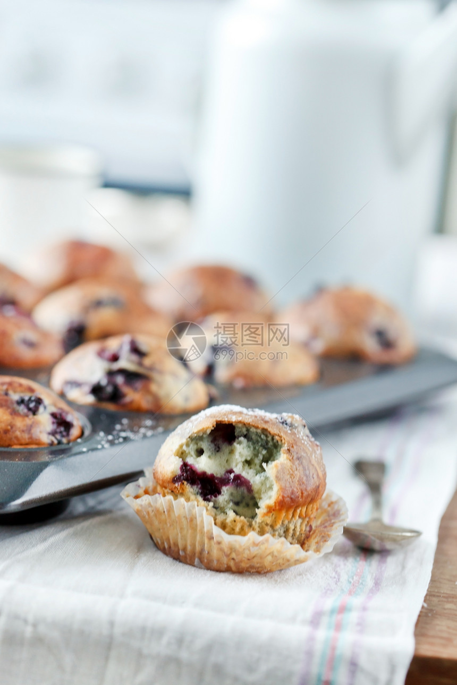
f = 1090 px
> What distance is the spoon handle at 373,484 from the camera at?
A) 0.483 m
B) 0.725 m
A
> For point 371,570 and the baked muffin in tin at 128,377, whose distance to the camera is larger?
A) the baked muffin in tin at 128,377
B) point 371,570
A
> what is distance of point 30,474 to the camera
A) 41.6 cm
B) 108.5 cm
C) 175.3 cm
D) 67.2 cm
A
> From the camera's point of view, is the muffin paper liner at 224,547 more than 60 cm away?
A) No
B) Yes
A
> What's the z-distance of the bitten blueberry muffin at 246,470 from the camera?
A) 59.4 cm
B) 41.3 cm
B
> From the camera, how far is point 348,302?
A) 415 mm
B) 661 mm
B
